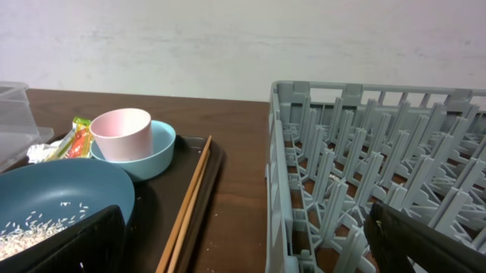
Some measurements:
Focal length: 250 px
**Question:** Is the pale pink cup @ (120, 127) less than 200 millimetres from where the fingers end? Write 1 for yes and 0 for no.
**Answer:** 0

**Question:** How much more must the gripper move forward for its fingers to be level with the grey lattice dishwasher rack @ (357, 152)? (in mm) A rough figure will do.
**Answer:** 218 millimetres

**Question:** sideways move needed to align with the grey lattice dishwasher rack @ (357, 152)? (in mm) A rough figure will do.
**Answer:** 154 millimetres right

